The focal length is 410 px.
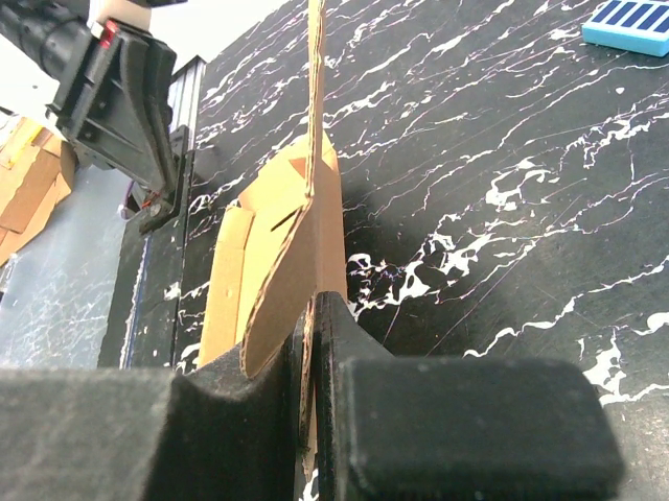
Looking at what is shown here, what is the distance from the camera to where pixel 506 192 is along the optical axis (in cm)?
27.6

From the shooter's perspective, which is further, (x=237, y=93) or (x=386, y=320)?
(x=237, y=93)

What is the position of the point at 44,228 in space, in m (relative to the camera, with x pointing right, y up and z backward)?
(-0.573, 0.052, -0.802)

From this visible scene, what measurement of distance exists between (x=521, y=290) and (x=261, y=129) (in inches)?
14.73

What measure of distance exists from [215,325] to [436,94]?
0.902 feet

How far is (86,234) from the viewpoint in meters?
0.665

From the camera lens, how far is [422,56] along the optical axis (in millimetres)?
398

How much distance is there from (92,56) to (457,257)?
31.5 cm

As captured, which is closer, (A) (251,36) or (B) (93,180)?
(A) (251,36)

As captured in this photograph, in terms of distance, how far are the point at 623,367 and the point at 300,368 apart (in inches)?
6.88

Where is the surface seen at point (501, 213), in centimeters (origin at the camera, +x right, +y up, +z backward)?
(10.9, 2.7, -27.0)

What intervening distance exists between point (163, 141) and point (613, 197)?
341mm

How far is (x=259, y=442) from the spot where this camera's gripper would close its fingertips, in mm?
88

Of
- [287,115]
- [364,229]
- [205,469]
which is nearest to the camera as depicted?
[205,469]

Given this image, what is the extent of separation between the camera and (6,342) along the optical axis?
2.090 ft

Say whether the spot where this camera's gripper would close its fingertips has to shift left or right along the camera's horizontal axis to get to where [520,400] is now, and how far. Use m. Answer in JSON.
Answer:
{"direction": "right", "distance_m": 0.023}

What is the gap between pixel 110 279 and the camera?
21.25 inches

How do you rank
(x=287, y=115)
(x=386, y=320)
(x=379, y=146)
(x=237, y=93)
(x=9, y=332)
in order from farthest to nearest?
(x=9, y=332), (x=237, y=93), (x=287, y=115), (x=379, y=146), (x=386, y=320)

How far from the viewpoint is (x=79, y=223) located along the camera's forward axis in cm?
70.5

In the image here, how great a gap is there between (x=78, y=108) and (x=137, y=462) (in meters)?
0.380

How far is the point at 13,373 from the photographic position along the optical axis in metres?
0.034

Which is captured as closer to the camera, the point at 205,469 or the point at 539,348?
the point at 205,469

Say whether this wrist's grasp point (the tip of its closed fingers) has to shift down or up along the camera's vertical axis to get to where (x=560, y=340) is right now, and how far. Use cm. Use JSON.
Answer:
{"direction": "down", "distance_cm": 2.9}

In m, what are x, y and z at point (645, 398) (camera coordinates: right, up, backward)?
(0.141, -0.066, -0.185)

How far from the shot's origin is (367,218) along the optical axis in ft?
1.098

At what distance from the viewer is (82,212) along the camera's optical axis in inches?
28.74

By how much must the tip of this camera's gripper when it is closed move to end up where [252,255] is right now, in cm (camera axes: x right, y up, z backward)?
(-6.9, 1.6, -23.3)
